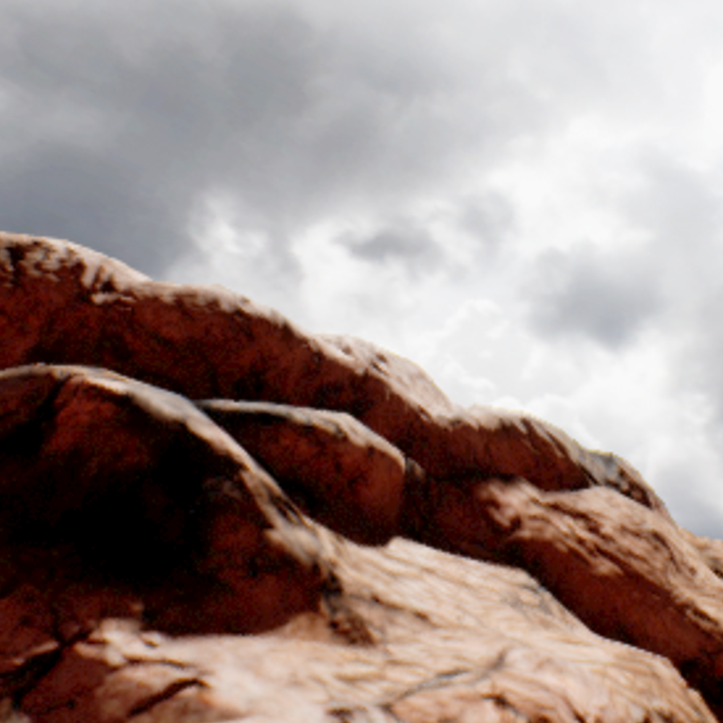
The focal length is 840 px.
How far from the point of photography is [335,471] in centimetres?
2664

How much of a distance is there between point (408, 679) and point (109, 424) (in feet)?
31.3

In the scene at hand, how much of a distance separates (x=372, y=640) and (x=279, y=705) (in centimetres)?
360

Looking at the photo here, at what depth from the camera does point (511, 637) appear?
2149 centimetres

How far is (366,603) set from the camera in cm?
2166

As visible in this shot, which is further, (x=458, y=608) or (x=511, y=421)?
(x=511, y=421)

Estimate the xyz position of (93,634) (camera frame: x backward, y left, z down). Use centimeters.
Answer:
(-1894, 506, 518)

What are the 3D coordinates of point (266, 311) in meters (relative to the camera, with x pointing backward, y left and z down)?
(-30.19, 3.06, -1.89)

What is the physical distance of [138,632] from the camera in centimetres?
1928

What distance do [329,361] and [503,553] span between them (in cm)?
880

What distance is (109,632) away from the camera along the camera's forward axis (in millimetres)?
19125

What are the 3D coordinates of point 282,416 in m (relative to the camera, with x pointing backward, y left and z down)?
(-26.17, 2.10, 1.45)

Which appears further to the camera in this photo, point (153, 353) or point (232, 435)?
point (153, 353)

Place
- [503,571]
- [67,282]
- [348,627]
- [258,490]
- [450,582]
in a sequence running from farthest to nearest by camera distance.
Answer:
[67,282]
[503,571]
[450,582]
[258,490]
[348,627]

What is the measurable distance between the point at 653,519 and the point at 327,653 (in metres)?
18.7

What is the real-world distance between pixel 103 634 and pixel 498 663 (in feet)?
26.8

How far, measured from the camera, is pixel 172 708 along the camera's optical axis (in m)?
17.5

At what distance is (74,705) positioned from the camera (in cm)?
1760

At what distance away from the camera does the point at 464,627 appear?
21866 mm

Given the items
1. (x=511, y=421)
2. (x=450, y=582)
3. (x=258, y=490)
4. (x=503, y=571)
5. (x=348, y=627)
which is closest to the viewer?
(x=348, y=627)

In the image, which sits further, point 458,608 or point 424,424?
point 424,424

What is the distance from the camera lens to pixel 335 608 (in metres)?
21.2

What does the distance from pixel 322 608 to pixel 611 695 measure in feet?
22.1
